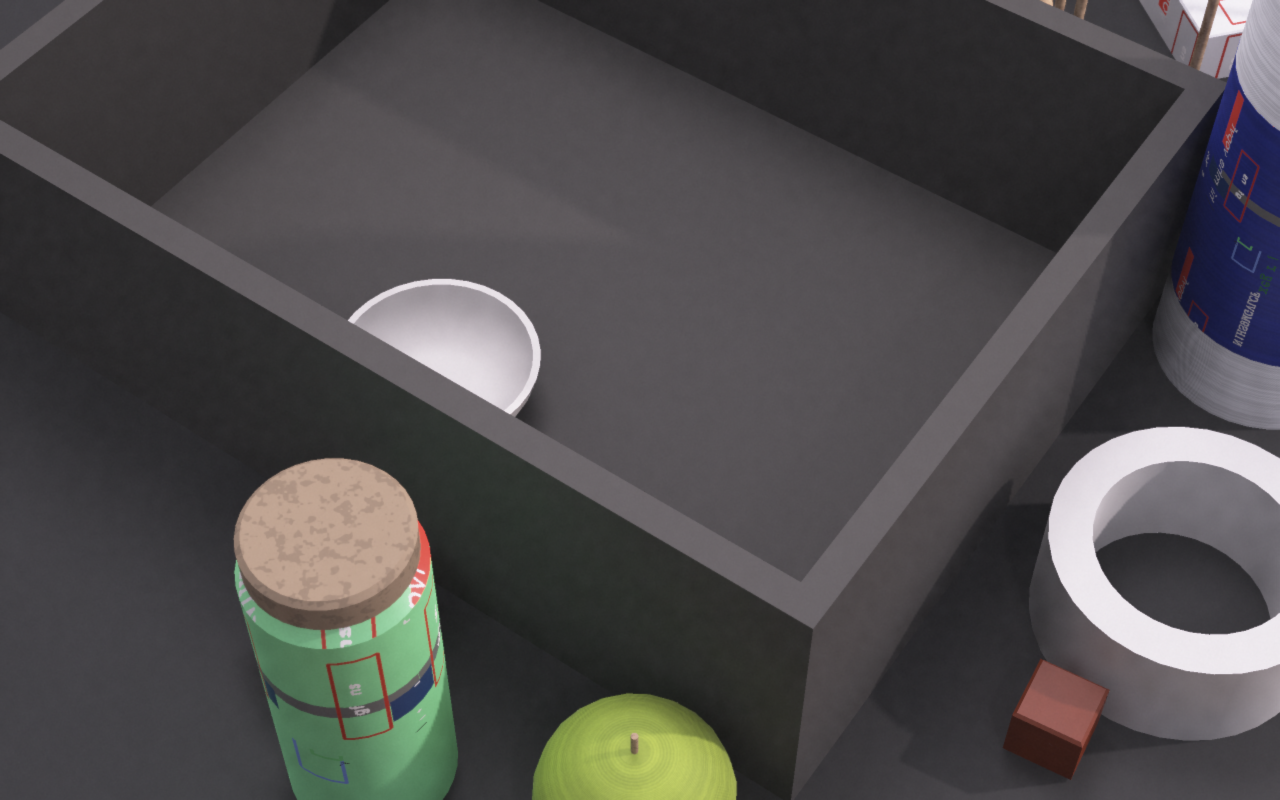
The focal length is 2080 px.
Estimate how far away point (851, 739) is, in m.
0.765
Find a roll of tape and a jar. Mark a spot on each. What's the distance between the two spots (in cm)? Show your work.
Roll of tape: at (1136, 648), depth ≈ 73.3 cm
Jar: at (347, 633), depth ≈ 63.3 cm
Offset across the image ≈ 26.4 cm
Depth offset = 73.3 − 63.3 = 10.0 cm
Total distance = √(offset across the image² + depth offset²) = √(26.4² + 10.0²) = 28.2 cm
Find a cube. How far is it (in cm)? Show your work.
Pixel: (1055, 719)
Opposite edges: (1034, 762), (1075, 675)
Span in pixels = √((1075 − 1034)² + (762 − 675)²) = 96 px
Real span ≈ 3.5 cm
Distance = focal length × real span ÷ span in pixels = 2080 × 3.5 ÷ 96 = 75.8 cm
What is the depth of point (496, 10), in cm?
100.1
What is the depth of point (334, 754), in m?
0.686
